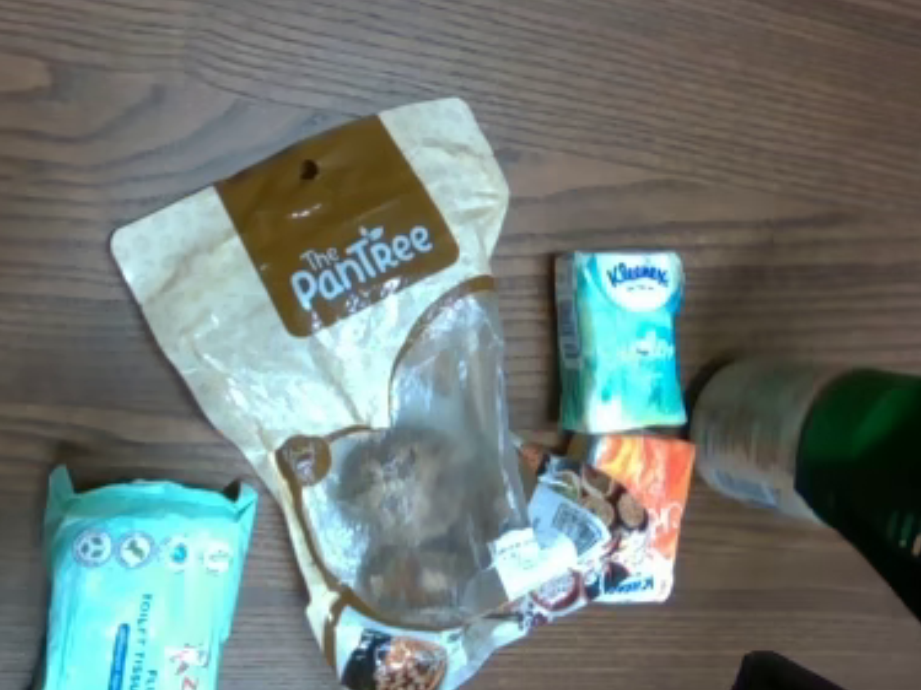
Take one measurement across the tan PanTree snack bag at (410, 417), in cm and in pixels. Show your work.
Physical size ≈ 19.3 cm
Edges: (278, 153), (504, 606)
Apparent size = √((504 - 278)² + (606 - 153)²) = 506 px
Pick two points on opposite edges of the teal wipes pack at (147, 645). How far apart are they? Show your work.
Physical size ≈ 6.5 cm
Edges: (47, 631), (220, 656)
Apparent size = √((220 - 47)² + (656 - 631)²) = 175 px
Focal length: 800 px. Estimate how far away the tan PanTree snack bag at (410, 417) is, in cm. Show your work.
Depth = focal length × physical size / apparent size = 800 × 19.3 / 506 = 30.5 cm
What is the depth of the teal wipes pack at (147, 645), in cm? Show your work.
Depth = focal length × physical size / apparent size = 800 × 6.5 / 175 = 29.7 cm
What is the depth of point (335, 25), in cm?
30.6
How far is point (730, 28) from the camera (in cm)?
35.5
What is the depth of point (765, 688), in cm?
8.8
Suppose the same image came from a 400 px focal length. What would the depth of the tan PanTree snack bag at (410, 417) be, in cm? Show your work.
Depth = focal length × physical size / apparent size = 400 × 19.3 / 506 = 15.3 cm
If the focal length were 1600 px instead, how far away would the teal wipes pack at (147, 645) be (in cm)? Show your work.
Depth = focal length × physical size / apparent size = 1600 × 6.5 / 175 = 59.4 cm
